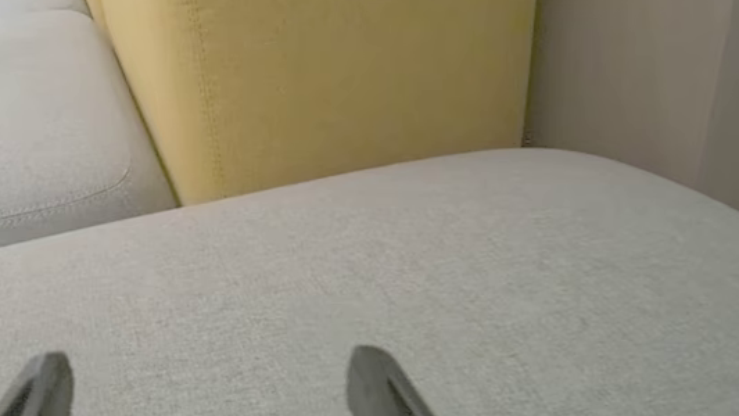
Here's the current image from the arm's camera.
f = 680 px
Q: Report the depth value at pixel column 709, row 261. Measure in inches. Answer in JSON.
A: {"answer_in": 14.3}
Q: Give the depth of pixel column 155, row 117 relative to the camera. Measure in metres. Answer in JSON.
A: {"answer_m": 0.692}
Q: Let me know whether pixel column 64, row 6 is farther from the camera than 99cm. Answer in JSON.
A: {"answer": true}
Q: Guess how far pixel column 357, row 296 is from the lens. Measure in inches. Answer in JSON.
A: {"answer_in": 13.1}
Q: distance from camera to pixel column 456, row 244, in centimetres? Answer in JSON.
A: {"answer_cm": 38.1}
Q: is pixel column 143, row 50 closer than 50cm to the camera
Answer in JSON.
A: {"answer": false}
